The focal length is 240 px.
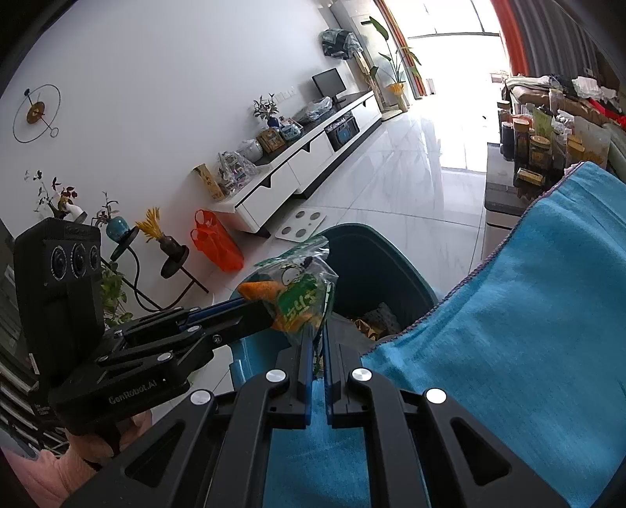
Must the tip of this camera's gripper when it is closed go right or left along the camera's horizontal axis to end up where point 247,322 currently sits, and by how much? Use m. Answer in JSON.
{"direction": "left", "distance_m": 0.042}

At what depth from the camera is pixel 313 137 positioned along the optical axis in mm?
1561

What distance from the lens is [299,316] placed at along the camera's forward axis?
5.38 inches

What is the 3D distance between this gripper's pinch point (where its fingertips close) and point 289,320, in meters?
0.020

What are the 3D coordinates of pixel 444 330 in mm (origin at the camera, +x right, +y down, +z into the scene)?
(64, 29, 105)

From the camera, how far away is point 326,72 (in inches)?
69.74

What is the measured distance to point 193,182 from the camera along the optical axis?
4.406ft

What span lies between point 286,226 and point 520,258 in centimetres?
151.4

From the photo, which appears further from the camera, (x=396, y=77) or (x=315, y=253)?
(x=396, y=77)

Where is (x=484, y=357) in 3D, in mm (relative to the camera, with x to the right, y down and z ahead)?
(78, 40, 86)

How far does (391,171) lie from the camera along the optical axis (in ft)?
5.015

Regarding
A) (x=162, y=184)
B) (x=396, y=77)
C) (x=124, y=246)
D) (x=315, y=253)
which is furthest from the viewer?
(x=396, y=77)

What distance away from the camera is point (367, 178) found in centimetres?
156.5

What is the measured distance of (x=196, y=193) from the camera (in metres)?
1.375

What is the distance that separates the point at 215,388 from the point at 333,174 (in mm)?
1656

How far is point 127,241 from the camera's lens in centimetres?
88.2

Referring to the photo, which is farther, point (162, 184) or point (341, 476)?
point (162, 184)

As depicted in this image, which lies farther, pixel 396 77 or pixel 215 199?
pixel 396 77

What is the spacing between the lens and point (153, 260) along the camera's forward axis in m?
1.244

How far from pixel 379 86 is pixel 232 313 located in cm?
301.4

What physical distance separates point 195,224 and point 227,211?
0.284 meters

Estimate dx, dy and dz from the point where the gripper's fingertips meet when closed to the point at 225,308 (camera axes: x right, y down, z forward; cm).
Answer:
(-5.6, -1.4, 0.8)

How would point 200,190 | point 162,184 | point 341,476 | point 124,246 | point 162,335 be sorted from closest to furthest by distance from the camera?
point 341,476 < point 162,335 < point 124,246 < point 162,184 < point 200,190

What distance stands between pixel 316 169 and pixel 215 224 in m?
0.840

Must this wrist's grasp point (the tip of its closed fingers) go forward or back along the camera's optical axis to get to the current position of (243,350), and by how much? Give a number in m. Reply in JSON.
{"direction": "forward", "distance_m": 0.079}

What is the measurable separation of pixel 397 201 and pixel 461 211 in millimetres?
379

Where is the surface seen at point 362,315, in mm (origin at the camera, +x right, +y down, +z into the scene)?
(66, 63, 334)
